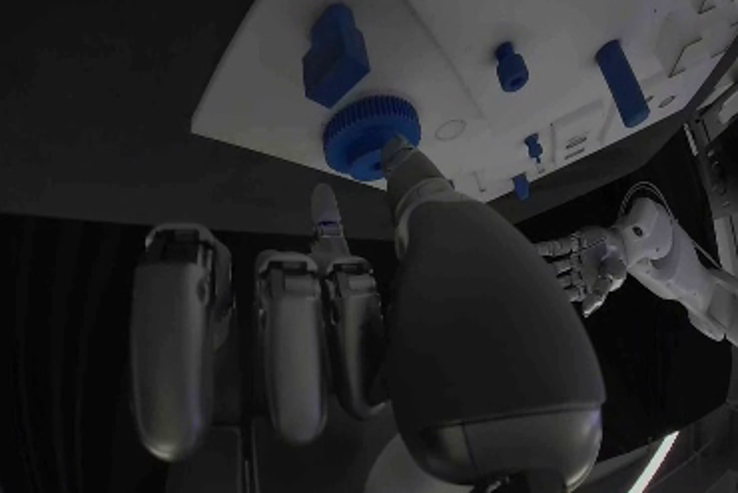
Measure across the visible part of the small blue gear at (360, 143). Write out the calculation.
Actual size ≈ 5.3 cm
Edge pixels: (334, 168), (405, 101)
Apparent size = √((405 − 334)² + (168 − 101)²) = 98 px
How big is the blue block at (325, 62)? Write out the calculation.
Actual size ≈ 2.4 cm
Edge pixels: (304, 84), (358, 30)
Apparent size = √((358 − 304)² + (84 − 30)²) = 76 px
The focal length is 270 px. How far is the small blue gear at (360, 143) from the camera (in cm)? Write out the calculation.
Distance from the camera = focal length × actual size ÷ apparent size = 270 × 5.3 ÷ 98 = 14.6 cm
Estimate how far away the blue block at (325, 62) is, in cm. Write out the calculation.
Distance from the camera = focal length × actual size ÷ apparent size = 270 × 2.4 ÷ 76 = 8.5 cm
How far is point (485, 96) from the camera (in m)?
0.14
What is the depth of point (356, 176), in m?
0.17
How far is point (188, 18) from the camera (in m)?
0.08
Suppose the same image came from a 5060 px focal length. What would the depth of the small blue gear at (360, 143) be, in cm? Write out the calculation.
Distance from the camera = focal length × actual size ÷ apparent size = 5060 × 5.3 ÷ 98 = 273.7 cm
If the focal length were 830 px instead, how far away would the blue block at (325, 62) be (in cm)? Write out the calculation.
Distance from the camera = focal length × actual size ÷ apparent size = 830 × 2.4 ÷ 76 = 26.2 cm
